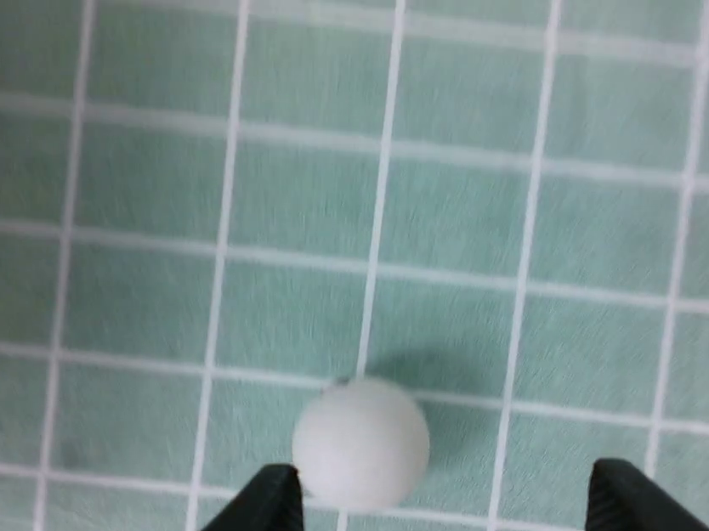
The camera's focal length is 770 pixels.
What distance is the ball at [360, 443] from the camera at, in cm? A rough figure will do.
22 centimeters.
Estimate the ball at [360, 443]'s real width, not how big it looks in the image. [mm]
41 millimeters.
